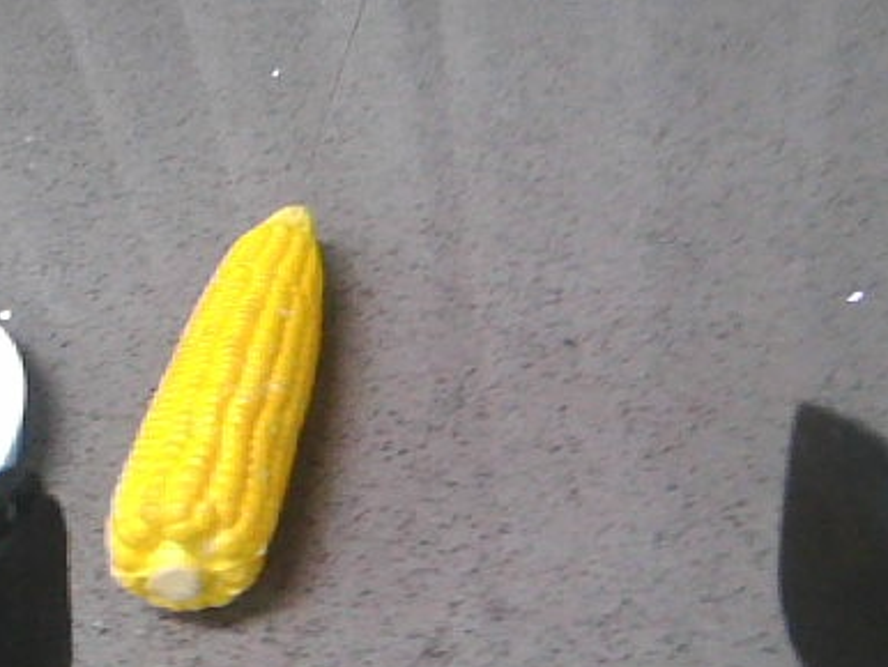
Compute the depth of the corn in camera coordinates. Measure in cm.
32.1 centimetres

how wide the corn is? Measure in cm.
4.5 centimetres

